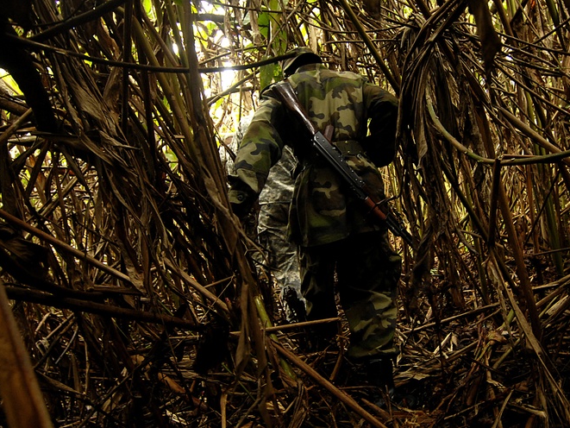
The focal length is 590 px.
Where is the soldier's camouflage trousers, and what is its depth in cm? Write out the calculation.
Position in the image: (355, 289)
Edge pixels: (335, 242), (384, 355)
Span in pixels = sqrt((384 - 335)^2 + (355 - 242)^2) = 123 px
Actual span ≈ 55.1 cm
Distance from the camera = focal length * actual span / span in pixels = 590 * 55.1 / 123 = 264.3 cm
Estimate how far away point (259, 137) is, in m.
2.449
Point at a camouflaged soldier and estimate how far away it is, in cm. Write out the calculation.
Position in the image: (328, 201)
Edge pixels: (299, 48), (372, 380)
Span in pixels = sqrt((372 - 299)^2 + (380 - 48)^2) = 340 px
Actual span ≈ 150.4 cm
Distance from the camera = focal length * actual span / span in pixels = 590 * 150.4 / 340 = 261.0 cm
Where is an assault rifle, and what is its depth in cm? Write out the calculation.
Position in the image: (340, 163)
Edge pixels: (274, 85), (410, 246)
Span in pixels = sqrt((410 - 274)^2 + (246 - 85)^2) = 211 px
Actual span ≈ 90.7 cm
Distance from the camera = focal length * actual span / span in pixels = 590 * 90.7 / 211 = 253.6 cm
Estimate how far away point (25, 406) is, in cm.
77.8
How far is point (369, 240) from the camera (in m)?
2.621
